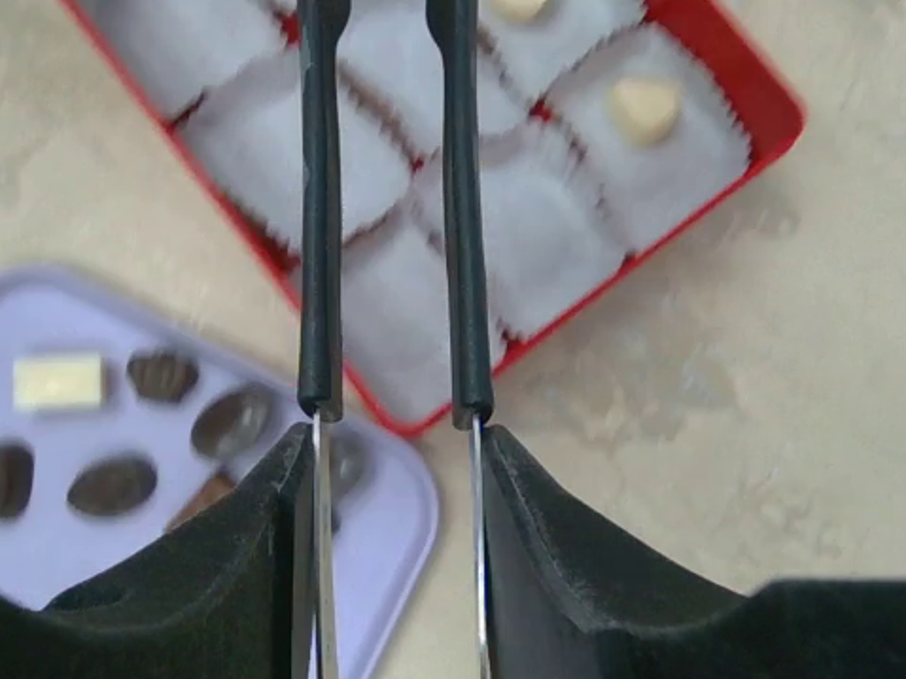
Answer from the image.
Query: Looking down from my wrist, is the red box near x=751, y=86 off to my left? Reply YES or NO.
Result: NO.
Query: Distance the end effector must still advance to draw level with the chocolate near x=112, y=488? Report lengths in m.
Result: 0.085m.
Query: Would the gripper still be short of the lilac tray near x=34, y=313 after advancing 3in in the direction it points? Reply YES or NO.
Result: YES.
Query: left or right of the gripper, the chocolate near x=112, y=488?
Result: Left.
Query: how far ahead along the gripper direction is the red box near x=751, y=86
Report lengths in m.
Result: 0.205m.
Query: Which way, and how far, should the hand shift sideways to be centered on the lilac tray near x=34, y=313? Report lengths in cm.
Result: Left 15.9cm.
